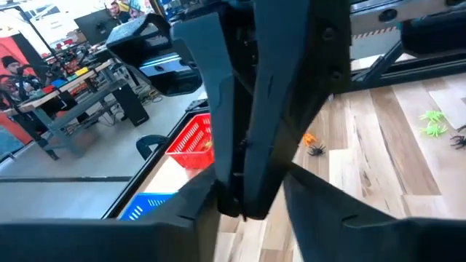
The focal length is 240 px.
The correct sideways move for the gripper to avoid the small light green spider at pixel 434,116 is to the left.
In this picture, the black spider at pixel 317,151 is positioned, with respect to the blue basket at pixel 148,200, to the right.
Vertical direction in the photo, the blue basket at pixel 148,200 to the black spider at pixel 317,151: up.
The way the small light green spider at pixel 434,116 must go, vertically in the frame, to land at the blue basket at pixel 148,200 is down.
